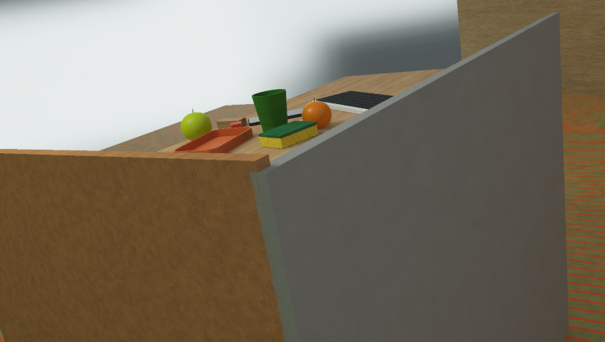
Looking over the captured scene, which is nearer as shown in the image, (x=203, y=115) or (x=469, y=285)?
(x=469, y=285)

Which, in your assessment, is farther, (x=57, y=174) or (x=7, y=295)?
(x=7, y=295)

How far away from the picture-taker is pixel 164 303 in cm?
66.0

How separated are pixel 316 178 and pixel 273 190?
0.071 meters

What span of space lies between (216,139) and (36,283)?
540 millimetres

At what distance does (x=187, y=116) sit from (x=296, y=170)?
2.655 feet

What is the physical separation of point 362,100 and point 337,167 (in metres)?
0.788

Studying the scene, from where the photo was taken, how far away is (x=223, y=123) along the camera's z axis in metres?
1.389

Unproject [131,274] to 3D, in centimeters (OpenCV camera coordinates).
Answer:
(-21.4, 13.0, 68.0)

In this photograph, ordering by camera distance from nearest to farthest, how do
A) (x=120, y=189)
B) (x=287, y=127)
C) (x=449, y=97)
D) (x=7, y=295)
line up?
(x=120, y=189) → (x=449, y=97) → (x=7, y=295) → (x=287, y=127)

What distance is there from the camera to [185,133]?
4.205 ft

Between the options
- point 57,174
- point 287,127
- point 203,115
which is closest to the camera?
point 57,174

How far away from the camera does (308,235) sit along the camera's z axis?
55.0cm

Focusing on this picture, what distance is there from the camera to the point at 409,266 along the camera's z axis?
0.753m

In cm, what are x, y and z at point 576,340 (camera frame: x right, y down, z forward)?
(86.6, 53.7, 172.1)

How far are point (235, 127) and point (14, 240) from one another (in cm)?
56.0

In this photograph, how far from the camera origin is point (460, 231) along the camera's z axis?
0.915 m

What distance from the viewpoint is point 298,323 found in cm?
54.1

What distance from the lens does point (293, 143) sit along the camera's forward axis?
1.109m

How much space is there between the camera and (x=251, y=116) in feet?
4.922

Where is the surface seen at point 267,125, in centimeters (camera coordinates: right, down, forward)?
(-7.7, -10.1, 119.2)

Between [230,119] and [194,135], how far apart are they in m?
0.141

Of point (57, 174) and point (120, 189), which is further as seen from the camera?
point (57, 174)
